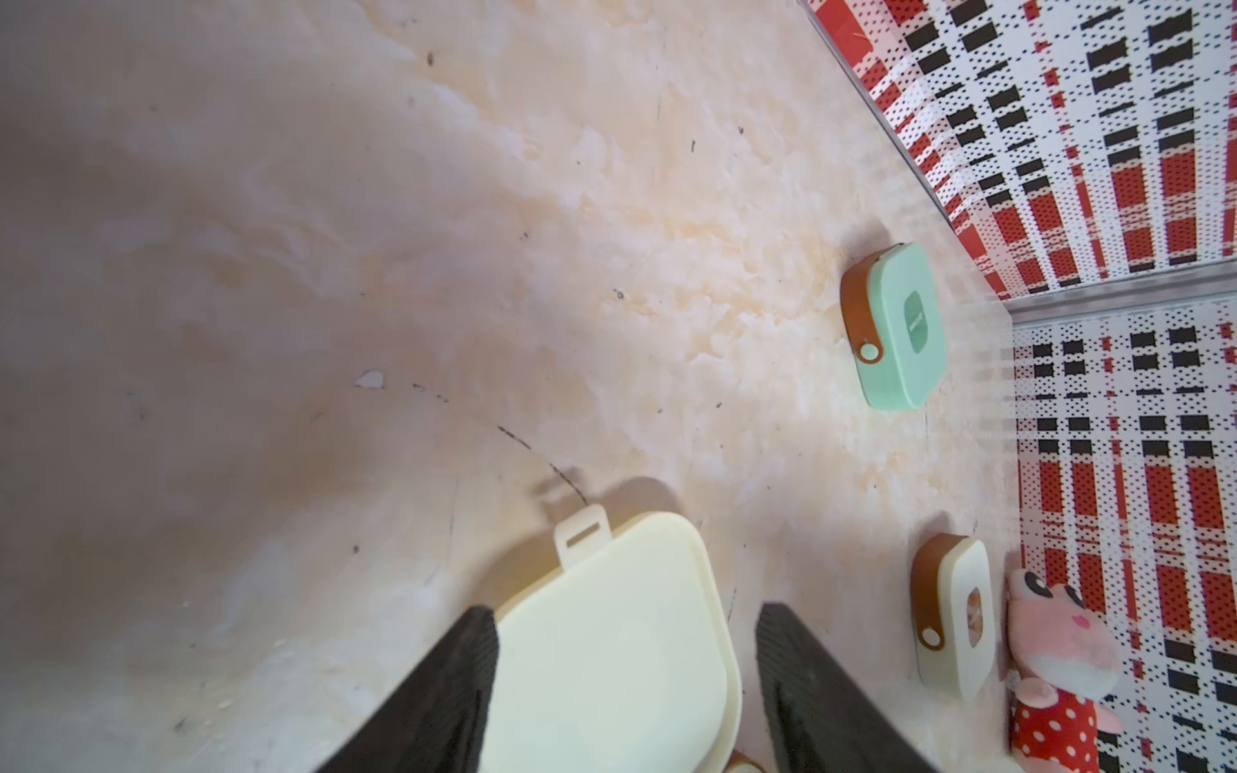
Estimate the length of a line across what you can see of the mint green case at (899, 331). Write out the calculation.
Real size ≈ 11.0 cm
Edge pixels: (897, 246), (902, 409)
Size in the image = √((902 − 897)² + (409 − 246)²) = 163 px
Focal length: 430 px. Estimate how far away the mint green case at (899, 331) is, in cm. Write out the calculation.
Distance = focal length × real size ÷ size in the image = 430 × 11.0 ÷ 163 = 29.0 cm
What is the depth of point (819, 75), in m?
0.317
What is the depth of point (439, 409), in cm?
13.6
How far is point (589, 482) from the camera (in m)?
0.167
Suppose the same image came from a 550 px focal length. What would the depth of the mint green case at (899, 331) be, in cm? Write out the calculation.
Distance = focal length × real size ÷ size in the image = 550 × 11.0 ÷ 163 = 37.1 cm
